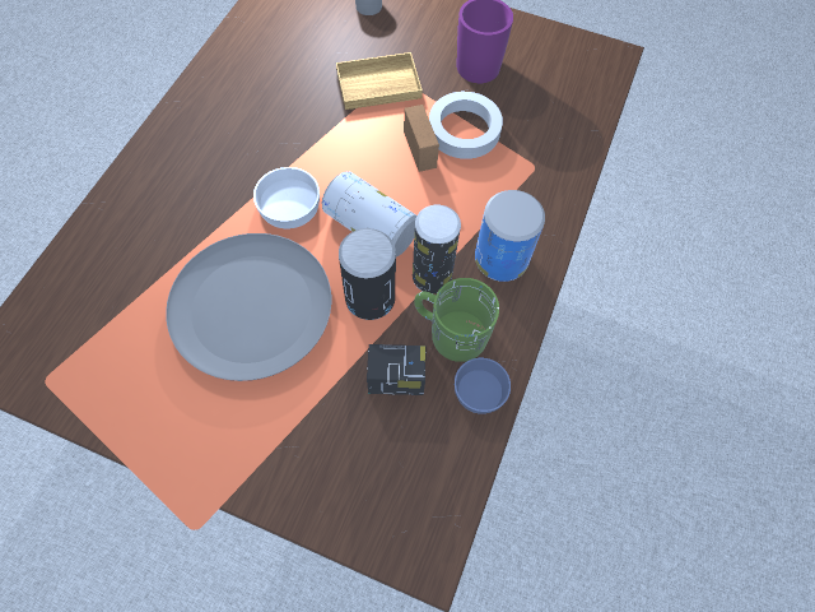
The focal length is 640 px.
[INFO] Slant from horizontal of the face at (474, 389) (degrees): 0
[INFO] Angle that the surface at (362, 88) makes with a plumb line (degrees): 90
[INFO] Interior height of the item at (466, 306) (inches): 3.3
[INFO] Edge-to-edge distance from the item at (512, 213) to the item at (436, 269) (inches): 1.4
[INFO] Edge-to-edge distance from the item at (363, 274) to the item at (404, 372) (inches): 2.1
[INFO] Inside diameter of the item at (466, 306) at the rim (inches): 2.8
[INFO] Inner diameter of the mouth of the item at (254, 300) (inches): 8.1
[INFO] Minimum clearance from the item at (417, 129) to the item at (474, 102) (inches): 0.3
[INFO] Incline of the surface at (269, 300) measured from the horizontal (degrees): 0
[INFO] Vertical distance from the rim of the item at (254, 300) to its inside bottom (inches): 0.6
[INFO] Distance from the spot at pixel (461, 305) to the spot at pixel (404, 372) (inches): 5.2
